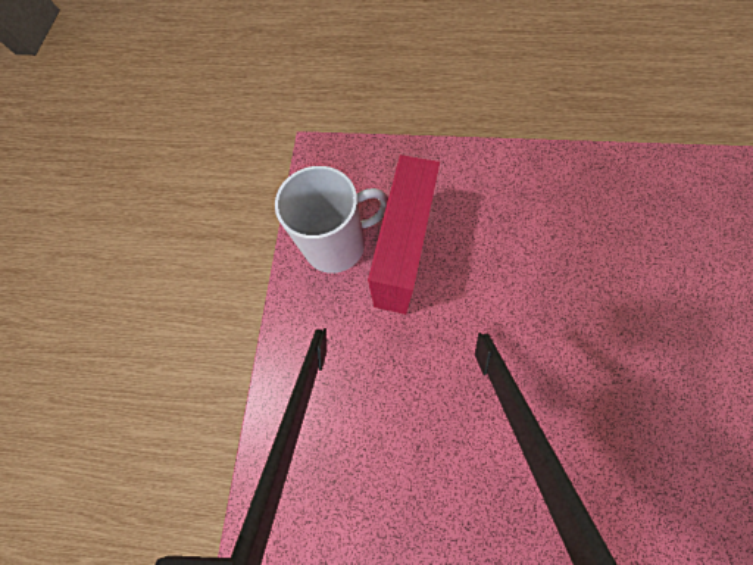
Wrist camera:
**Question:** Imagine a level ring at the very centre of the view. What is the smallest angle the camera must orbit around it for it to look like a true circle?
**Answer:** 17 degrees

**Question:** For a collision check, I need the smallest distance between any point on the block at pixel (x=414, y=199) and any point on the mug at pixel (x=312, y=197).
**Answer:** 0.6 centimetres

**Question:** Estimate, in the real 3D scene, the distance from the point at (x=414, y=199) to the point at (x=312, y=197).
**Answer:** 13.3 centimetres

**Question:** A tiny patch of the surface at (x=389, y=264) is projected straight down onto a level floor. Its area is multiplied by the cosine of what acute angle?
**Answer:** 0 degrees

